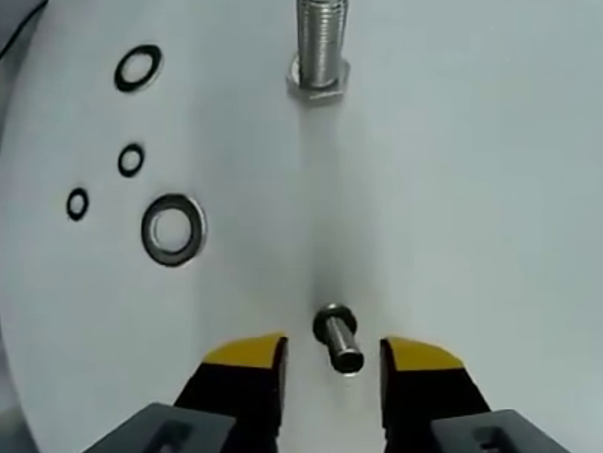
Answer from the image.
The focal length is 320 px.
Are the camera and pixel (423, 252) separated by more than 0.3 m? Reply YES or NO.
NO
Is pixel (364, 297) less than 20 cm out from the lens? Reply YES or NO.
YES
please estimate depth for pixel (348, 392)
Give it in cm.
13.8 cm
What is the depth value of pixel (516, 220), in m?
0.144 m
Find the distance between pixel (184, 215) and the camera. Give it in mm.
148 mm
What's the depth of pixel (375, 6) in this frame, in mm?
160 mm
